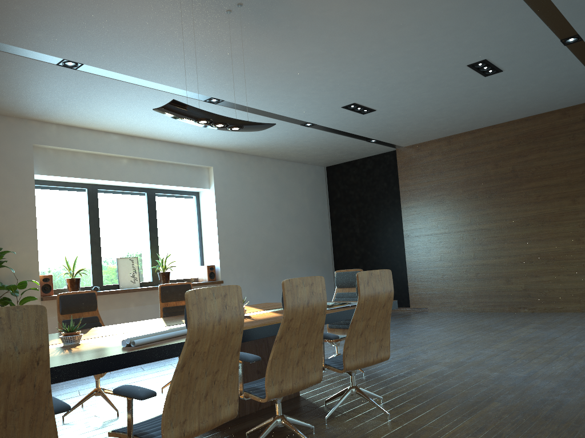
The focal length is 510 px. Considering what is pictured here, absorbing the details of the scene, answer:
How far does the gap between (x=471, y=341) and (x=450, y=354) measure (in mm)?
925

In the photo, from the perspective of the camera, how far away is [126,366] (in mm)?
2730

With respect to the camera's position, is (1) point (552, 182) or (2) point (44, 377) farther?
(1) point (552, 182)

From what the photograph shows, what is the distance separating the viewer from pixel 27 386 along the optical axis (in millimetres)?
1976

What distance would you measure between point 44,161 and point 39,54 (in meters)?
2.68

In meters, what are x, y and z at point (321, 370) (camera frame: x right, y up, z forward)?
(0.20, -0.88, 3.45)

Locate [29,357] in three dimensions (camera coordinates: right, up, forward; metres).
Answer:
(-1.01, -0.45, 1.95)

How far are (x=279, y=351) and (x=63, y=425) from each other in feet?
7.87

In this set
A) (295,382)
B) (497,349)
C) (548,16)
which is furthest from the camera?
(497,349)

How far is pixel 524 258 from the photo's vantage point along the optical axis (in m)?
9.68

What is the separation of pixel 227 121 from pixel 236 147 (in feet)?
19.3

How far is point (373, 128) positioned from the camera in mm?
9602

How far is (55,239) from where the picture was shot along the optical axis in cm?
821

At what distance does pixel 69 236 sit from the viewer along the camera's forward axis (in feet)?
27.5

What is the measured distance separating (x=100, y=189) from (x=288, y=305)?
22.4ft

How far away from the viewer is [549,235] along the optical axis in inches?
370

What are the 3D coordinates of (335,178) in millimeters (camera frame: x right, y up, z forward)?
(1074, 1621, 12767)

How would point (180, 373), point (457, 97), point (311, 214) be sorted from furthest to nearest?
point (311, 214) > point (457, 97) > point (180, 373)

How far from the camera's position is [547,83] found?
777 centimetres

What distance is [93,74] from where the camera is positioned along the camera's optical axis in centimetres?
614

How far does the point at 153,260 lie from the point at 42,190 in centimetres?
230

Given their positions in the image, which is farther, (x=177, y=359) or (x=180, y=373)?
(x=177, y=359)

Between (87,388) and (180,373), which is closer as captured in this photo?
(180,373)
